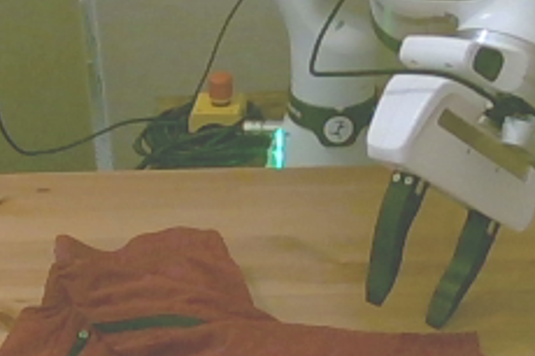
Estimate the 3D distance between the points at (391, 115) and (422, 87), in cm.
2.9
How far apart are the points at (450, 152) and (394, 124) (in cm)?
5.7
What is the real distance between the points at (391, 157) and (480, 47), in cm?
10.1
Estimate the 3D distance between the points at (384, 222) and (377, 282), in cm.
4.7
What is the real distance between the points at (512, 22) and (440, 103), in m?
0.092
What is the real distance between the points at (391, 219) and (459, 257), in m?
0.097
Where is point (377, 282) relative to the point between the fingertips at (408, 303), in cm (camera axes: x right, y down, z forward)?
-3.1, -1.8, -3.2
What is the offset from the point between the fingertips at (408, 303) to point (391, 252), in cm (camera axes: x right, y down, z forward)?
-2.1, -4.2, -3.9
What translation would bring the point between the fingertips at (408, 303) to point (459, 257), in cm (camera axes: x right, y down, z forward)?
4.8, -3.7, 2.5
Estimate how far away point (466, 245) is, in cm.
74.8
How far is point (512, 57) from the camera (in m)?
0.673
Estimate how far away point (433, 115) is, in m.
0.661
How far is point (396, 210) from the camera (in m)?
0.686
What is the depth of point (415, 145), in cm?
65.5
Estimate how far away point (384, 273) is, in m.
0.689
